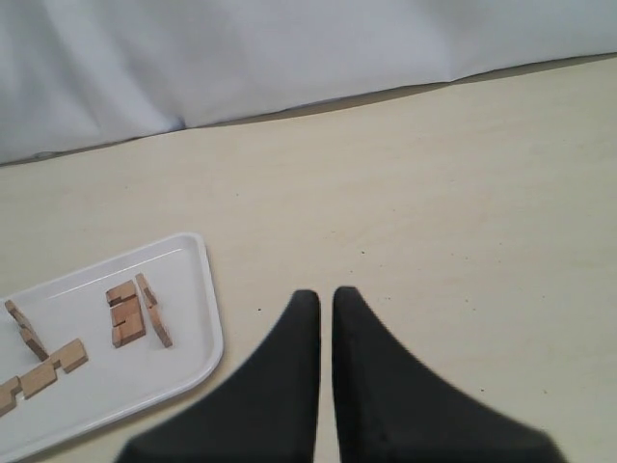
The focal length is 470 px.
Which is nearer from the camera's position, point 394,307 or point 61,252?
point 394,307

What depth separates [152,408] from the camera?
1.099 feet

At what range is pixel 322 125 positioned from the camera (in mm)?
651

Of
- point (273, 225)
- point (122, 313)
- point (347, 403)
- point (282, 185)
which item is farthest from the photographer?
point (282, 185)

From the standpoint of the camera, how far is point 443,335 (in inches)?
12.99

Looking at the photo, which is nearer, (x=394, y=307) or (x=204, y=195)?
(x=394, y=307)

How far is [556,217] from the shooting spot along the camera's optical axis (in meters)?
0.404

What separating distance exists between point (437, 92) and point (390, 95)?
0.064 meters

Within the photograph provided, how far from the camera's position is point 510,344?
1.029 ft

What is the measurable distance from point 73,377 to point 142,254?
5.42 inches

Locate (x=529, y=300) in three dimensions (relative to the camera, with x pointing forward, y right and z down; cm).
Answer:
(33.9, 15.7, 6.3)

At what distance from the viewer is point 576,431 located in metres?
0.261

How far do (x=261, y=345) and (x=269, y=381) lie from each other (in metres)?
0.014

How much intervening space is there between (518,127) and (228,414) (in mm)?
542

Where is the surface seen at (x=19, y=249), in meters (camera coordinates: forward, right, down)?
(0.544, -0.326, 0.042)

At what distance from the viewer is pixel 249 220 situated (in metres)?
0.499

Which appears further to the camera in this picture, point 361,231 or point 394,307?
point 361,231

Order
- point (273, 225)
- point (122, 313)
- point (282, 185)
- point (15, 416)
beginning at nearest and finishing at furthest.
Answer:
point (15, 416) → point (122, 313) → point (273, 225) → point (282, 185)

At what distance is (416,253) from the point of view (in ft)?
1.327

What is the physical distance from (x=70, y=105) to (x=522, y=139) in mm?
597

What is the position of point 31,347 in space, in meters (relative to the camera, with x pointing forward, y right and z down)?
(0.389, -0.224, 0.110)

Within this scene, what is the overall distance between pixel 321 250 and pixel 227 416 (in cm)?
37.2

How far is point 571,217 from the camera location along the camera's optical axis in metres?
0.400
